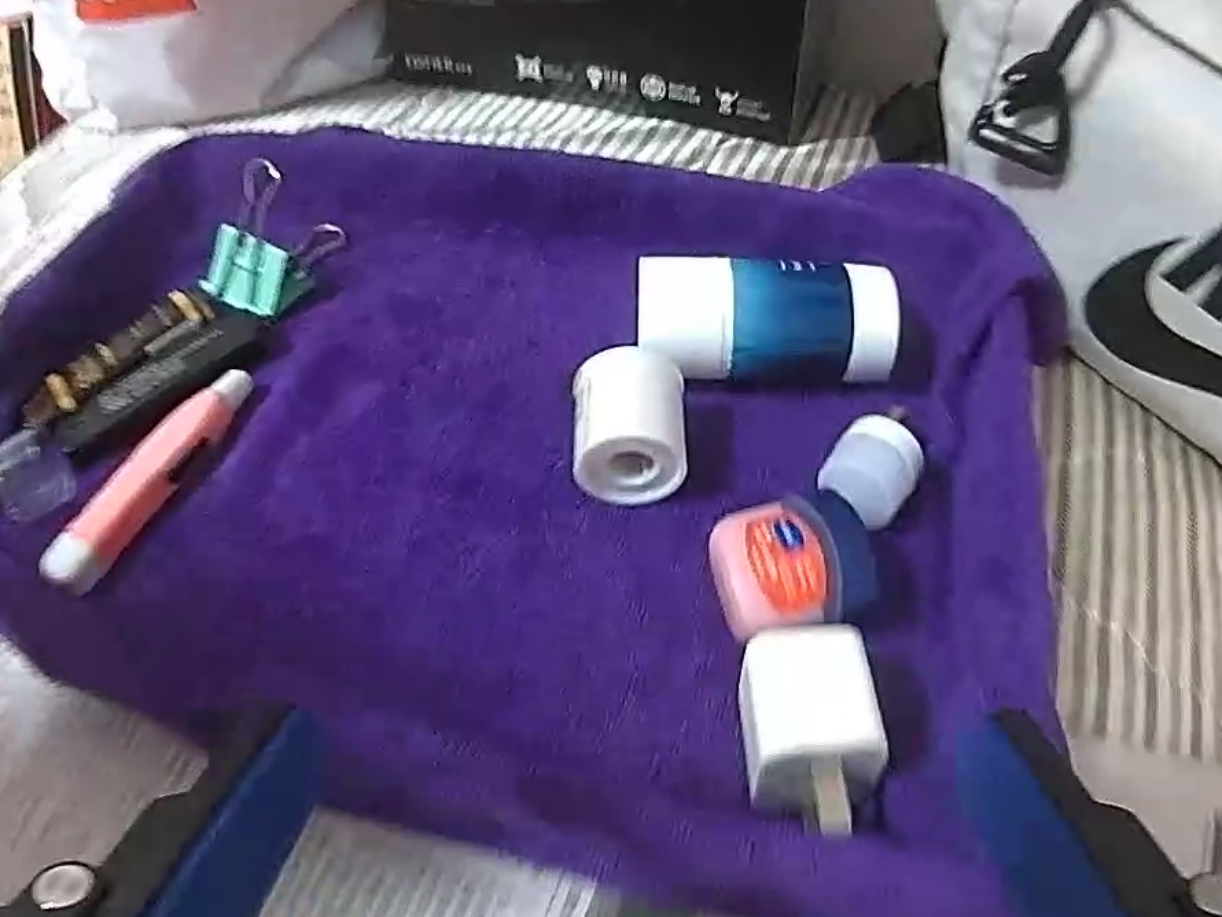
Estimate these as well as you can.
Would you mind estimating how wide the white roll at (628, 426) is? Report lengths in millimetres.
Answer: 28 millimetres.
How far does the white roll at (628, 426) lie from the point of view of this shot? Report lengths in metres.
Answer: 0.208 metres.
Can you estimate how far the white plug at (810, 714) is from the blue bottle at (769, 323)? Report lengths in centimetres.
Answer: 11.6 centimetres.
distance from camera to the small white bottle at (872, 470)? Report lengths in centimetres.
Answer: 20.9 centimetres.
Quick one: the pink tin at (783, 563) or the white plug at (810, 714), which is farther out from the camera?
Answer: The pink tin.
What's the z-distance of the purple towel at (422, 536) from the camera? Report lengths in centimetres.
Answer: 21.9 centimetres.
